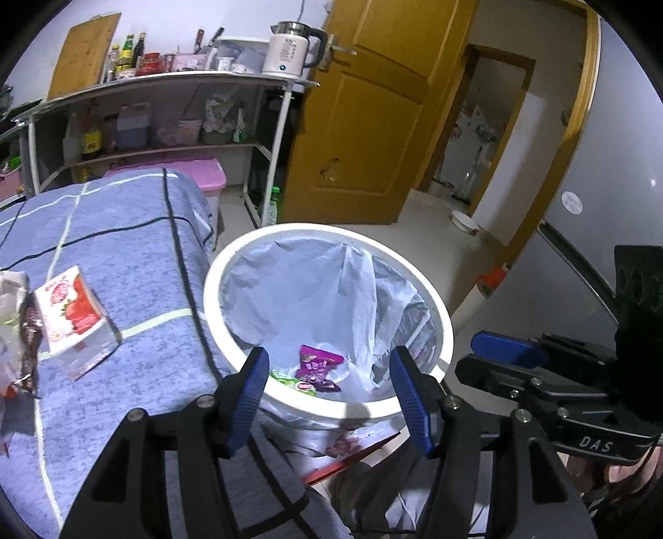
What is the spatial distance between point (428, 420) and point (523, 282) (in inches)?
24.17

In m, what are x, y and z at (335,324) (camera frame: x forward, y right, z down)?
(0.341, 0.011, 0.054)

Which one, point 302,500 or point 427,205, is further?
point 427,205

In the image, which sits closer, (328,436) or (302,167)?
(328,436)

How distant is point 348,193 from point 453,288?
730 millimetres

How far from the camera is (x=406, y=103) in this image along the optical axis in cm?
98.8

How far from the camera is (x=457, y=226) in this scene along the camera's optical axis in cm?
194.0

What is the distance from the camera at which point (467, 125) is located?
2.156m

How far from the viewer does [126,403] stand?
107mm

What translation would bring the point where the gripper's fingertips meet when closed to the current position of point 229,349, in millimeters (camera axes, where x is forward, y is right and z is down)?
(27, -65, 9)

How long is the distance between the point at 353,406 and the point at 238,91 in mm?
1224

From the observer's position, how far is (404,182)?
1.381 m

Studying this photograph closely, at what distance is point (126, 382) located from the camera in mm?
116

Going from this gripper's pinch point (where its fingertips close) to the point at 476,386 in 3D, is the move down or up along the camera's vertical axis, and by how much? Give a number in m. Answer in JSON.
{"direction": "down", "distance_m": 0.024}

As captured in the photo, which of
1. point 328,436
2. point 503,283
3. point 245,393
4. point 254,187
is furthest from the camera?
point 254,187

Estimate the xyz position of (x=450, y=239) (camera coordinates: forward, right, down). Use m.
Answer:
(1.689, 0.896, -0.326)

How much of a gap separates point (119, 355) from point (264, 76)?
853 millimetres

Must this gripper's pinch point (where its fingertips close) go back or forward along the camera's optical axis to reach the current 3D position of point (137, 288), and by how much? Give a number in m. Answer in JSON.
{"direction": "forward", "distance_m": 0.038}

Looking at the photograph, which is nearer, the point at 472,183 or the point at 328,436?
the point at 328,436

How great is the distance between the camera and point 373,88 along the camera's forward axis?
2.844ft

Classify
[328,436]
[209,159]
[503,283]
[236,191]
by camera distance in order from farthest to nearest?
[236,191] → [209,159] → [503,283] → [328,436]

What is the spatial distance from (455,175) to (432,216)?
1182 mm

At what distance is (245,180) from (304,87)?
579 millimetres

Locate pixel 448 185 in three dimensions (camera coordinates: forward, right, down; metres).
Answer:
(2.524, 1.377, -1.120)

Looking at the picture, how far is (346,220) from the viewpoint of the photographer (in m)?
1.358

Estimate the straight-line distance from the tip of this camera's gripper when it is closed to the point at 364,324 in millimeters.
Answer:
220

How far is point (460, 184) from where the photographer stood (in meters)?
2.733
